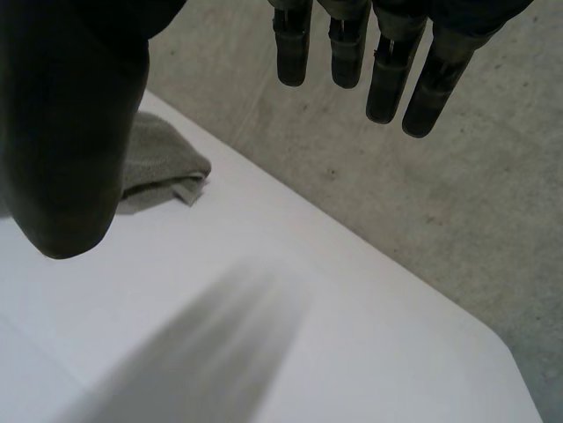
Need depth of the towel at <153, 163> from the camera. In centimetres, please. Answer "none" if you can't see it.
=> 40.3 cm
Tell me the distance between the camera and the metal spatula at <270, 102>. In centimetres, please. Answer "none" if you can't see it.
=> none
Check which of the spot at <442, 325> and the spot at <403, 226> is farther from the camera.
=> the spot at <403, 226>
Taking depth into account, what's the distance between the table at <265, 292> and the spot at <381, 364>? In centimetres, please. Answer "none" if you can't see it.
=> 15.0 cm
I want to know how far the spot at <165, 85> is from the camera. In centimetres, please.
=> 75.5 cm
